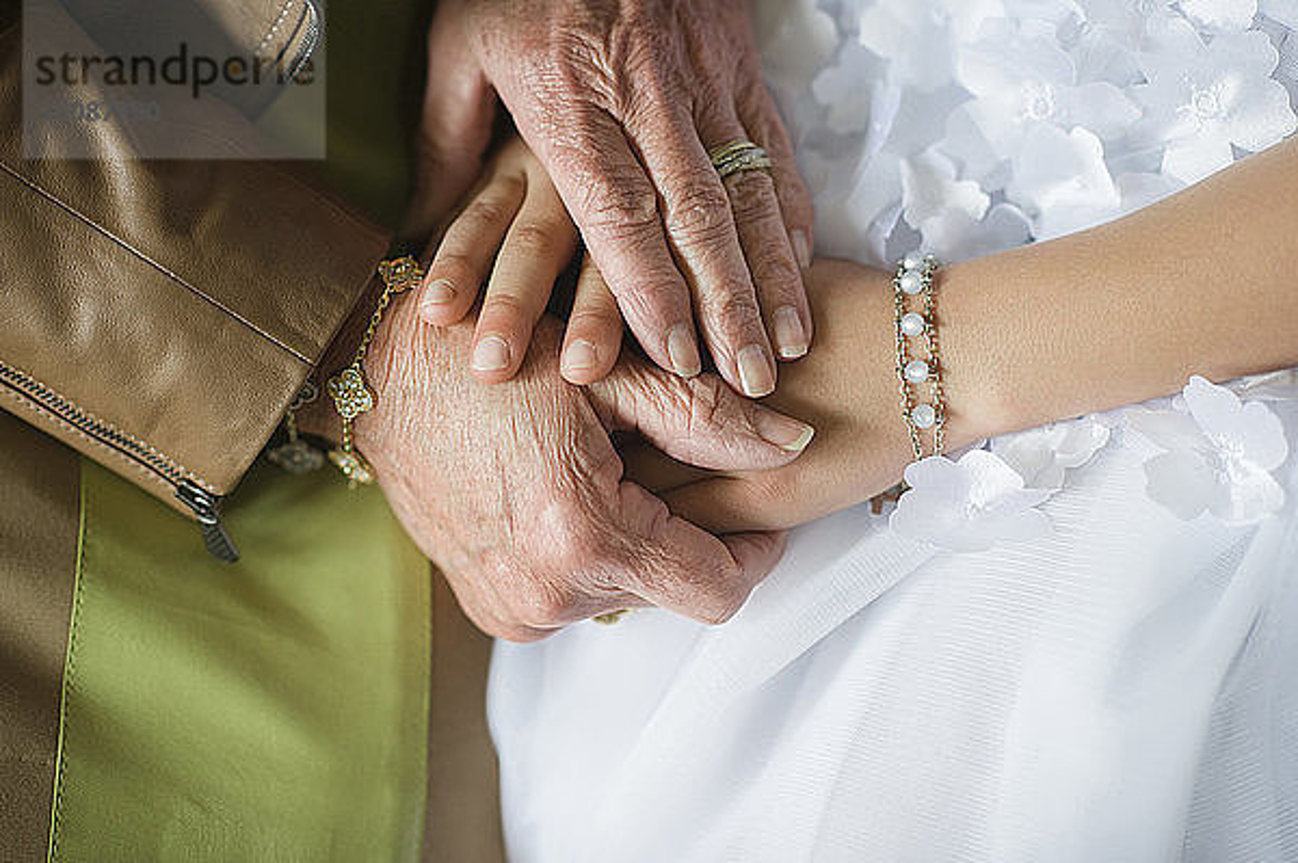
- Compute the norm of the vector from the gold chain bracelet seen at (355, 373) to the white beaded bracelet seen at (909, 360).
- About 135 mm.
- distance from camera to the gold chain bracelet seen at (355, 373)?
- About 461 mm.
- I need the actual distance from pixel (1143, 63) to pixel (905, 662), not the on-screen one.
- About 151 mm.
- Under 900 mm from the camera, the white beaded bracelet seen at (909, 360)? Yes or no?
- Yes.
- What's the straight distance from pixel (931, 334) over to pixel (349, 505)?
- About 160 mm.
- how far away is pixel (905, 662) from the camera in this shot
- About 430 mm.
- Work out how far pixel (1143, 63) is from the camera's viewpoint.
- About 437 mm.
